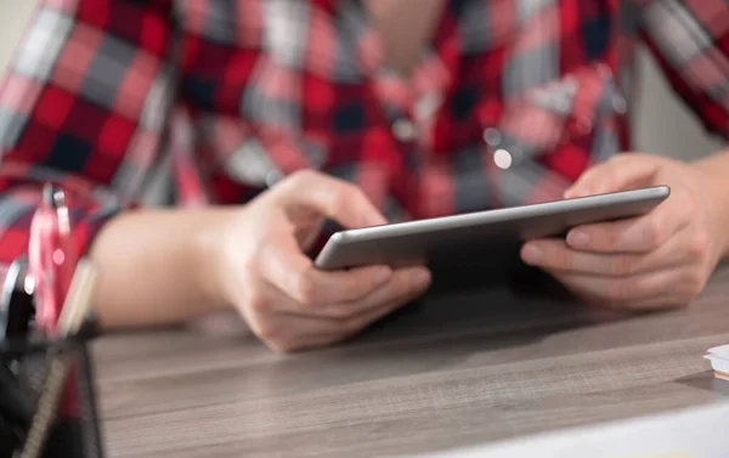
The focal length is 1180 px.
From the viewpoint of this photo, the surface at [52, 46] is 109 centimeters away.
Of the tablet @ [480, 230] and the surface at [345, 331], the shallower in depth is the tablet @ [480, 230].
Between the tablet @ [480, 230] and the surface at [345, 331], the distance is 17 centimeters.
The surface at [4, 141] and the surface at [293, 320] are 38 centimeters apart.
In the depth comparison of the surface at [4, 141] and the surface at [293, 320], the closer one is the surface at [293, 320].
